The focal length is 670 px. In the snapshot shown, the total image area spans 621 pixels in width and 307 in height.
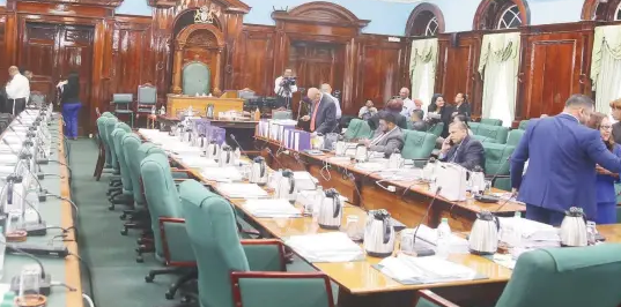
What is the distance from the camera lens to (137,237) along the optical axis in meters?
5.18

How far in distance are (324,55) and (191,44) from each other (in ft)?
9.39

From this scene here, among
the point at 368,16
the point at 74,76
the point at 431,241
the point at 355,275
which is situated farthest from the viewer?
the point at 368,16

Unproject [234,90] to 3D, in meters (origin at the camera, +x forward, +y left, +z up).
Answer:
(12.43, 1.43, 1.18)

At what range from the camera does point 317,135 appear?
22.8 ft

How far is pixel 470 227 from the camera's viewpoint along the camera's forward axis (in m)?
3.94

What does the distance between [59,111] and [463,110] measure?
715 cm

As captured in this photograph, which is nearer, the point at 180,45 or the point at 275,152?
the point at 275,152

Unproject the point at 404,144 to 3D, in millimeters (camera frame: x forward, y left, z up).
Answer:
(6844, -950, 89)

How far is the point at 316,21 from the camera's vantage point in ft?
44.2

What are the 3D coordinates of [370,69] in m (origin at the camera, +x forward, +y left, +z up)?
(14.20, -1.27, 1.78)

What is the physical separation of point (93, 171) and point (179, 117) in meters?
1.45

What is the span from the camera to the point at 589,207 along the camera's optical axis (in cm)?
390

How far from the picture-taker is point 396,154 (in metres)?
5.53

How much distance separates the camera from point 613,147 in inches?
189

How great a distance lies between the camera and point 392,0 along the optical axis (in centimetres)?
1412

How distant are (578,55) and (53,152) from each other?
766 cm

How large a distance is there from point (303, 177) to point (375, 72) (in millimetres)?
10364

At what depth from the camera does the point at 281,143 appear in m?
7.17

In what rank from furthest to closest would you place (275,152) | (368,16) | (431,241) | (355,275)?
(368,16)
(275,152)
(431,241)
(355,275)

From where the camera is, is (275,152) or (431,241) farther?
(275,152)

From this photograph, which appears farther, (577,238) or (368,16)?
(368,16)

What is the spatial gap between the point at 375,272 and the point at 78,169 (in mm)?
6691
